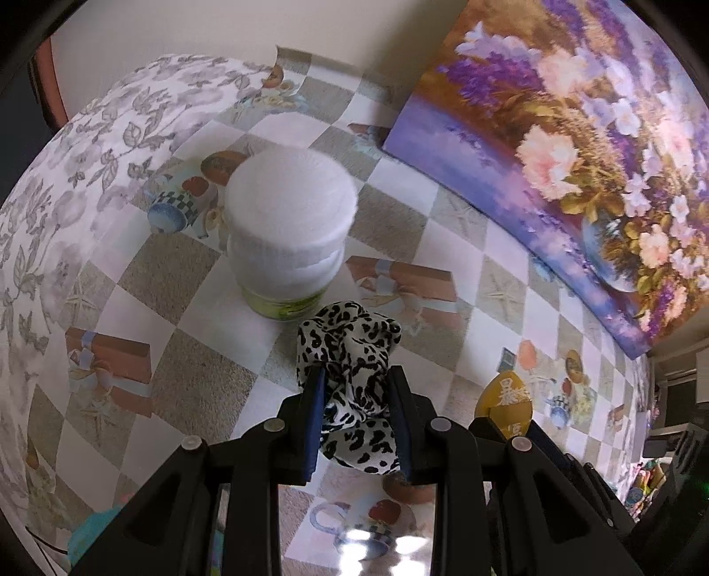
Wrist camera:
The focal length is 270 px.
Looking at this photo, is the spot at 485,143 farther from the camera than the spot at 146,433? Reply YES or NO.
YES
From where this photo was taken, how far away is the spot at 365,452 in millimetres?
Approximately 106 millimetres.
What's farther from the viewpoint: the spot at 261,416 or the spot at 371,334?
The spot at 261,416, I'd say.
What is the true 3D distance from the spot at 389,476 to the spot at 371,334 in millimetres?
That's roughly 117 millimetres.
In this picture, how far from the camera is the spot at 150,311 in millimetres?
It's roughly 153 millimetres from the lens.
